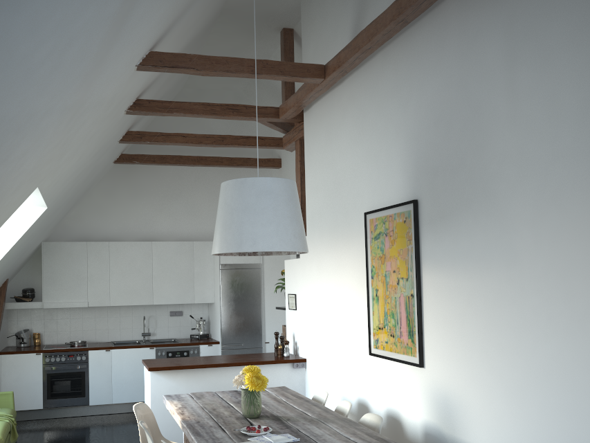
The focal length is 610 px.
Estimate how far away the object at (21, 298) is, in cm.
853.8
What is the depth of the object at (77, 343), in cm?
856.8
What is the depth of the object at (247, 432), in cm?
390.2
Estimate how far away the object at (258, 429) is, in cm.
393.5
